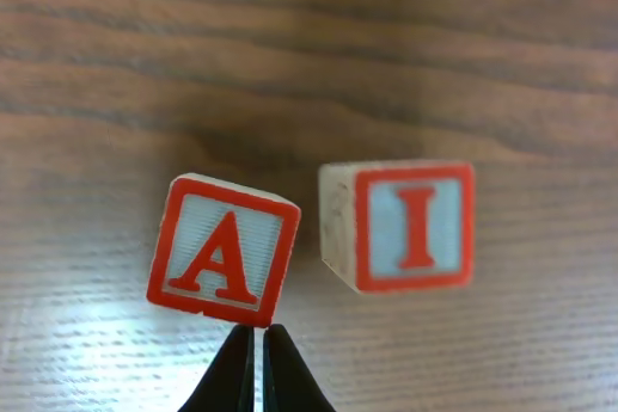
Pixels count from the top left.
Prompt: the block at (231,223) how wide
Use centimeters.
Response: Roughly 2.8 centimeters.

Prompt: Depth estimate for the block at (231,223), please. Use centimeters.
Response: Roughly 8.3 centimeters.

